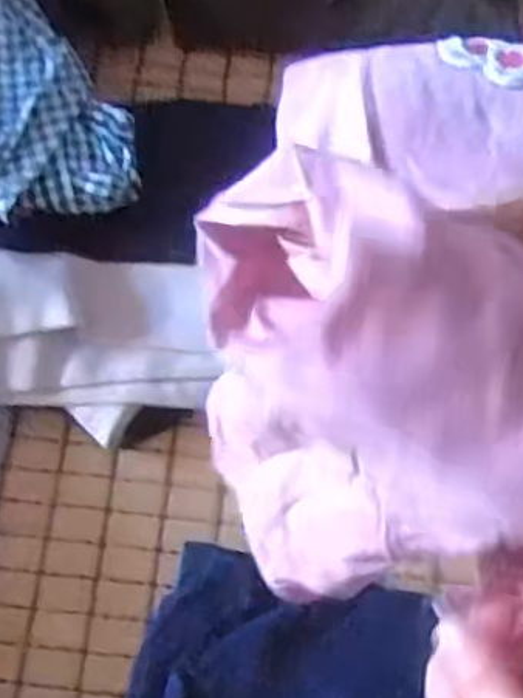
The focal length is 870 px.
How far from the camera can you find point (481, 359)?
0.698ft

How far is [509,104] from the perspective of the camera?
64.1cm

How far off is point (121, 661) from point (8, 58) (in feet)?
1.40

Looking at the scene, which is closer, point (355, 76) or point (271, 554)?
point (271, 554)

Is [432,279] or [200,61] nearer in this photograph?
[432,279]

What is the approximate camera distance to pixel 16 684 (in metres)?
0.55

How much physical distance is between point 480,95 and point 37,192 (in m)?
0.33

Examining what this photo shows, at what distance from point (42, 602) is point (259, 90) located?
46.9 cm

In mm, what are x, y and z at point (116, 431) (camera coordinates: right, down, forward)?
(-101, 58, 607)

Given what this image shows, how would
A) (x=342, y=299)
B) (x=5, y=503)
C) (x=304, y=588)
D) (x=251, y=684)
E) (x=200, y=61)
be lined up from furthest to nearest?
(x=200, y=61)
(x=5, y=503)
(x=251, y=684)
(x=304, y=588)
(x=342, y=299)

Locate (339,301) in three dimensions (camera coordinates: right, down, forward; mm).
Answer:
(18, -11, 206)

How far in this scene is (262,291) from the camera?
0.32 m

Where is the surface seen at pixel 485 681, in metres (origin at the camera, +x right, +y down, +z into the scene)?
(0.080, 0.119, 0.309)

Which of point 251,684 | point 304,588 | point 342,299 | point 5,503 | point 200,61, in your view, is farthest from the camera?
point 200,61

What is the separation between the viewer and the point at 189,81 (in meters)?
0.77

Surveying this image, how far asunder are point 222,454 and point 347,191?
21.5 cm

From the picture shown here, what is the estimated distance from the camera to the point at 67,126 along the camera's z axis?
61.9 cm

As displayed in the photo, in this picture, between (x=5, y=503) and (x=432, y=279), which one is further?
(x=5, y=503)

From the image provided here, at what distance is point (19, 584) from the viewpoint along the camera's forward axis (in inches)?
22.72

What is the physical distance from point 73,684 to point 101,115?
15.39 inches

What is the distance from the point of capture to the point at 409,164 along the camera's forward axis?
0.61 metres

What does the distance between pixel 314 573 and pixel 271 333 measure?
0.15 metres

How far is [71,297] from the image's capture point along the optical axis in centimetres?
59.8
